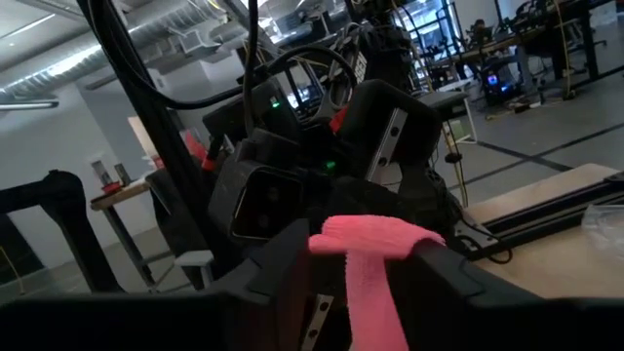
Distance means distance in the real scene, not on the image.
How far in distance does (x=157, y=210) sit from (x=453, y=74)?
424.2 centimetres

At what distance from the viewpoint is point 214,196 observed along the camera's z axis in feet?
0.638

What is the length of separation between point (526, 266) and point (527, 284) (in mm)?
40

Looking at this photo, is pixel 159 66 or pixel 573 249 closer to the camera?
pixel 573 249

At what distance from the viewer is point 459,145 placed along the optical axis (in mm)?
3544

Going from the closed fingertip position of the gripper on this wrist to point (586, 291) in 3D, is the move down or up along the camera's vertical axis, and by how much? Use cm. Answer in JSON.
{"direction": "down", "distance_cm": 13.1}

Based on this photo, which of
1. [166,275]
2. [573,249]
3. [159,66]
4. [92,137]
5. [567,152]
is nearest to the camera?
[573,249]

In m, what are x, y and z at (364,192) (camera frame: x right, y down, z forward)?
(0.029, 0.009, 0.184)

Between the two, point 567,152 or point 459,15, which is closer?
point 567,152

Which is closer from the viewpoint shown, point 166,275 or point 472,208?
point 472,208

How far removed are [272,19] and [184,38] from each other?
56.40 inches

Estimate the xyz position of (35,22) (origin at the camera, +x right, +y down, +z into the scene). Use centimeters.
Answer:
(-331.0, -183.1, 373.6)

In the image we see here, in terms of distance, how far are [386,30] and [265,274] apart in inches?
18.16

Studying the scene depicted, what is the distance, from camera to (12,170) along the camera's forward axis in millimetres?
4338

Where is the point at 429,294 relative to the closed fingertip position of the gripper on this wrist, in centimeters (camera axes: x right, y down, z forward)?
(1.5, 0.8, -3.8)

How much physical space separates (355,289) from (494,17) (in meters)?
5.475

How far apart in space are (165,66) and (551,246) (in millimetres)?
5869

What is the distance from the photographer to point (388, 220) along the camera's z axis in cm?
9.9

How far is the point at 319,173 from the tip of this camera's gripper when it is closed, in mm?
97

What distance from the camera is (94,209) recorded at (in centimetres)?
243.4

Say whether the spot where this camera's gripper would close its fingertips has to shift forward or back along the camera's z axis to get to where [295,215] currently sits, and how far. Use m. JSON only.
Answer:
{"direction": "forward", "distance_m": 0.094}

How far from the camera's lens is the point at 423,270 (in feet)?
0.243

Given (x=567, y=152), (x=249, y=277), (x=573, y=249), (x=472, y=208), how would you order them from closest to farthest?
(x=249, y=277), (x=573, y=249), (x=472, y=208), (x=567, y=152)

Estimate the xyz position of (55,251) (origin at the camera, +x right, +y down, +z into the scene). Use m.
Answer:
(-3.855, 1.093, 4.662)

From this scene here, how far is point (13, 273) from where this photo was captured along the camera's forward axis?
14.749ft

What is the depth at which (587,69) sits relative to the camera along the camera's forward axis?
3652 mm

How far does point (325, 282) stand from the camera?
7.32 inches
